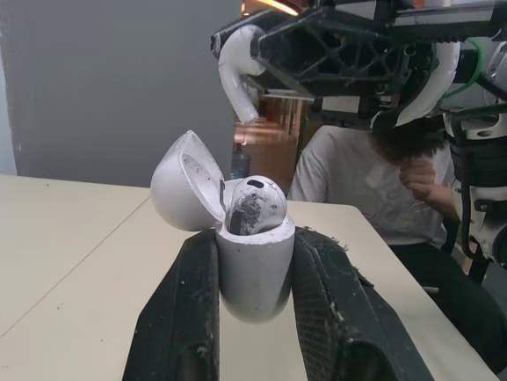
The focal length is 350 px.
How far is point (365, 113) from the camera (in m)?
0.15
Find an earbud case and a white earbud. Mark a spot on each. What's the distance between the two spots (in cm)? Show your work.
Earbud case: at (191, 195), depth ~ 8.5 cm
White earbud: at (257, 211), depth ~ 8.3 cm
Gap in the image plane ~ 1.7 cm
Depth gap = 8.5 - 8.3 = 0.2 cm
Total distance = sqrt(gap in the image plane**2 + depth gap**2) = sqrt(1.7**2 + 0.2**2) = 1.7 cm
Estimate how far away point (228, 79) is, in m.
0.11
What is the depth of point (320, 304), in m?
0.07
